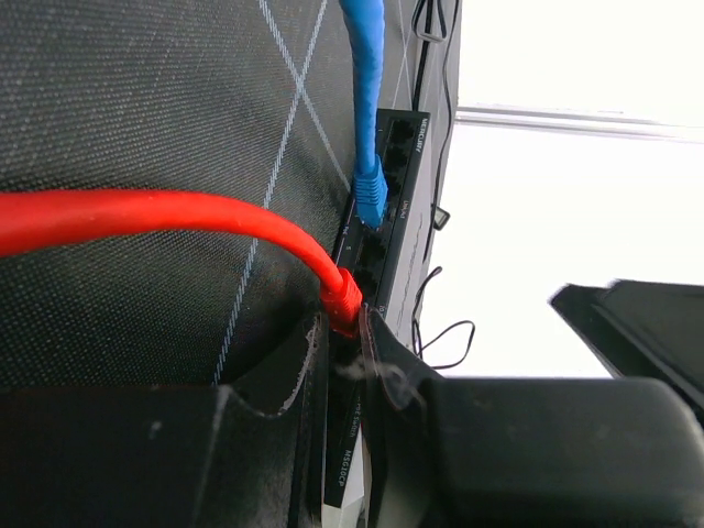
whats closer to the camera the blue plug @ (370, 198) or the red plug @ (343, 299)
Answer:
The red plug, by the look of it.
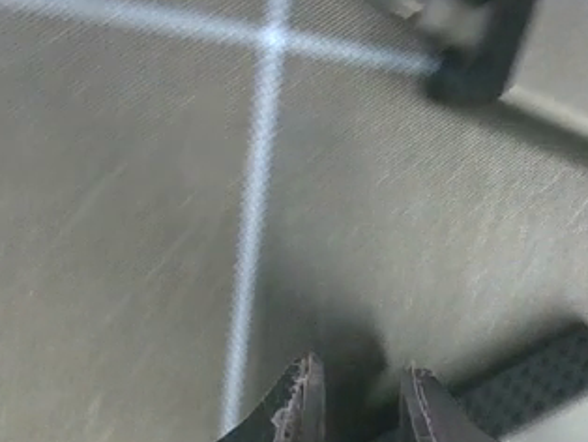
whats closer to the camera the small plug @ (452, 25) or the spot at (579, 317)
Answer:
The small plug @ (452, 25), by the look of it.
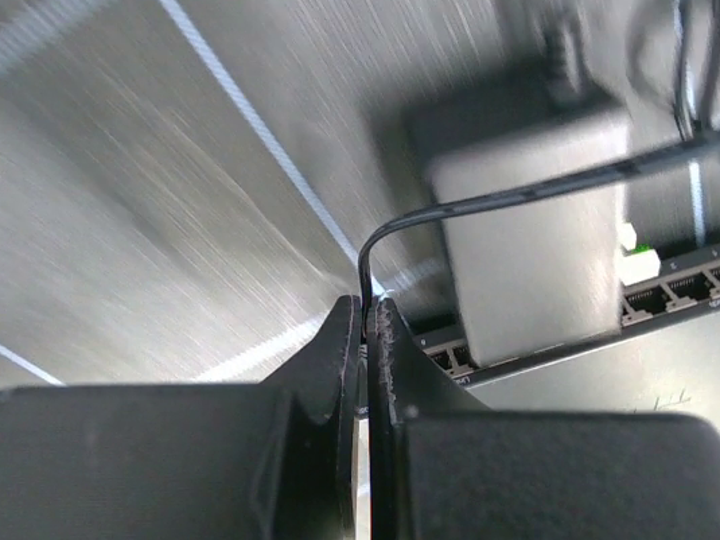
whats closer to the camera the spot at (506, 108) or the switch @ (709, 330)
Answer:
The spot at (506, 108), by the look of it.
